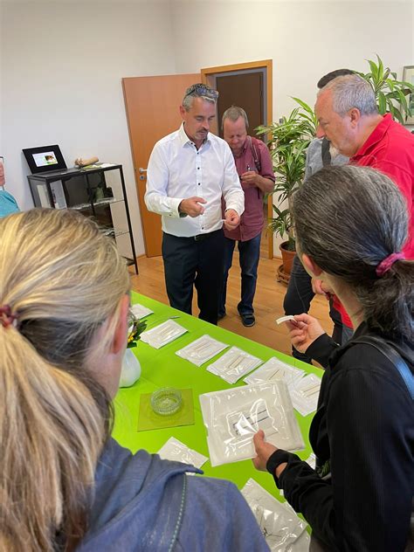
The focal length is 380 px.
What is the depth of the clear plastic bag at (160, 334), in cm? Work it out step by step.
Edges: (140, 339), (187, 330)
True span ≈ 21.6 cm
Span in pixels = √((187 − 140)² + (339 − 330)²) = 48 px
Distance from the camera = focal length × true span / span in pixels = 380 × 21.6 / 48 = 171.0 cm
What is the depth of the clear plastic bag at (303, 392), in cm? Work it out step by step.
Edges: (311, 372), (304, 416)
True span ≈ 15.2 cm
Span in pixels = √((311 − 304)² + (416 − 372)²) = 45 px
Distance from the camera = focal length × true span / span in pixels = 380 × 15.2 / 45 = 128.4 cm
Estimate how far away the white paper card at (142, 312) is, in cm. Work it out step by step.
Edges: (130, 311), (153, 311)
True span ≈ 11.4 cm
Span in pixels = 153 − 130 = 23 px
Distance from the camera = focal length × true span / span in pixels = 380 × 11.4 / 23 = 188.3 cm
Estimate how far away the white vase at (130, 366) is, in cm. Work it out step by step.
Edges: (130, 348), (124, 388)
True span ≈ 14.9 cm
Span in pixels = √((130 − 124)² + (388 − 348)²) = 40 px
Distance from the camera = focal length × true span / span in pixels = 380 × 14.9 / 40 = 141.6 cm
